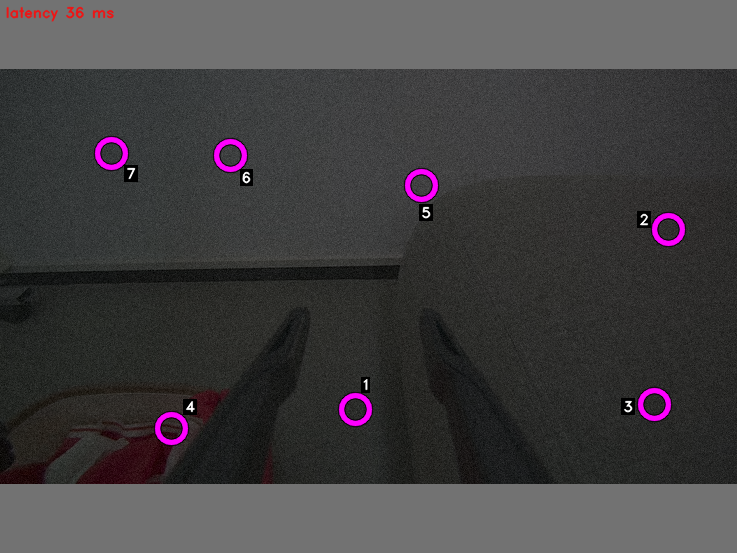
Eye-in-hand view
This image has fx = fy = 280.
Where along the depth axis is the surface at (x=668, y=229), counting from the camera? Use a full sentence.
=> From where the picture was taken, the surface at (x=668, y=229) is about 0.200 meters away.
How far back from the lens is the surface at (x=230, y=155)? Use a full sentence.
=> The z-distance from the camera to the surface at (x=230, y=155) is 0.516 meters.
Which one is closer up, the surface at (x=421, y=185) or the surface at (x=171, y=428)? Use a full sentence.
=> Out of the surface at (x=421, y=185) and the surface at (x=171, y=428), closest to the camera is the surface at (x=171, y=428).
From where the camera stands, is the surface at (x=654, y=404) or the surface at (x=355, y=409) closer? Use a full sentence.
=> Weighing the surface at (x=654, y=404) against the surface at (x=355, y=409) for camera distance, the nearer is the surface at (x=654, y=404).
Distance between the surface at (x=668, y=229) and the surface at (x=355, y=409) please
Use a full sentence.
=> From the surface at (x=668, y=229) to the surface at (x=355, y=409) it is 0.440 meters.
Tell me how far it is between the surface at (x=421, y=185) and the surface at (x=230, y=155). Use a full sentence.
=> A string stretched from the surface at (x=421, y=185) to the surface at (x=230, y=155) would measure 0.370 meters.
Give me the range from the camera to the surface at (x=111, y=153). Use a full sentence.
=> The distance between the lens and the surface at (x=111, y=153) is 0.504 meters.
